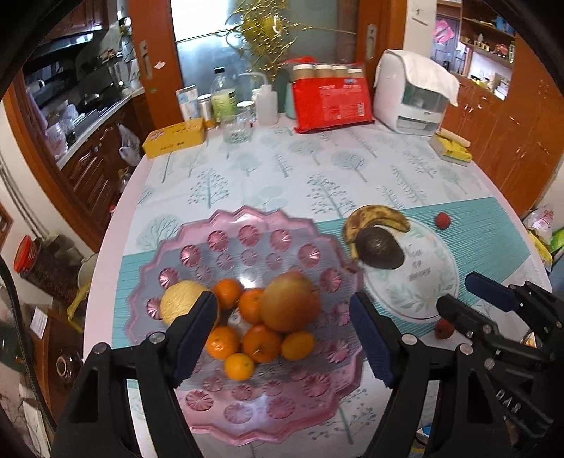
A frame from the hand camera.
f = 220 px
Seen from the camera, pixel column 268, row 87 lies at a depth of 0.51m.
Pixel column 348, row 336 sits 0.20m from the camera.
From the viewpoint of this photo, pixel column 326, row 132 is 0.57m away.
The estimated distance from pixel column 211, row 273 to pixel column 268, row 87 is 0.54m.
